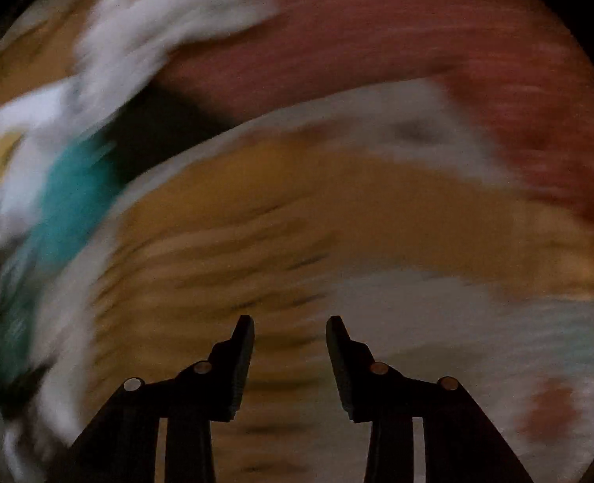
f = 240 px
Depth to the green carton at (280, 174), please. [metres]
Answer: Not in view.
